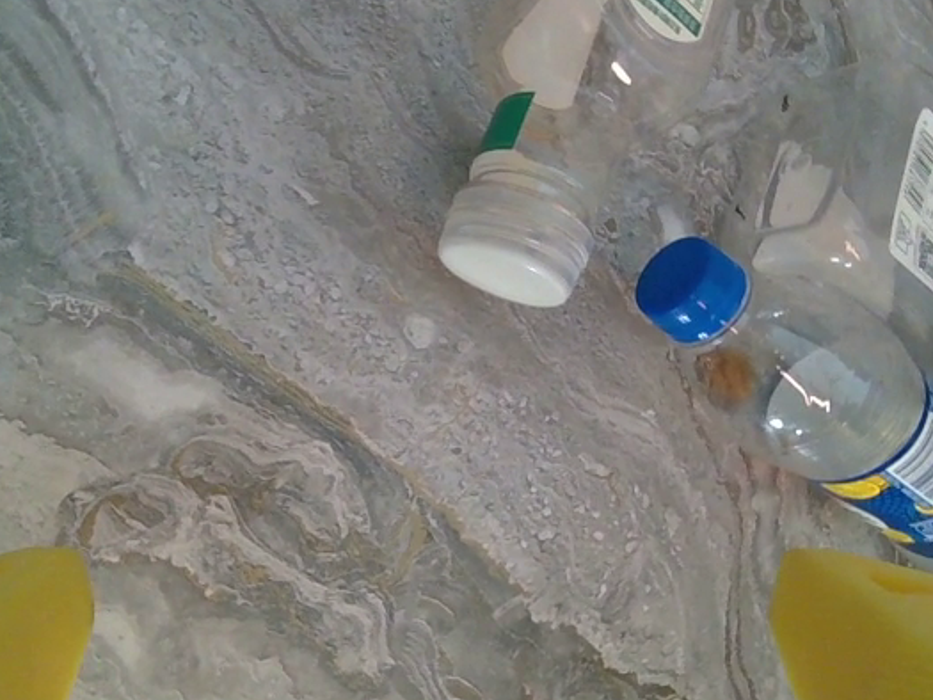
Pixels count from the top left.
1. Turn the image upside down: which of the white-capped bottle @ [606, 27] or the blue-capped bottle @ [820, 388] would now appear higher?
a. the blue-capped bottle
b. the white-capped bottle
a
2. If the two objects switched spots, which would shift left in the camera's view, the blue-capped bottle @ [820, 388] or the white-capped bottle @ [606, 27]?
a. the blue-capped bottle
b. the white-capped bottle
a
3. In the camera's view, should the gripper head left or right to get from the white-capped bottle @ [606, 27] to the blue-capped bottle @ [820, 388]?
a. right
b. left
a
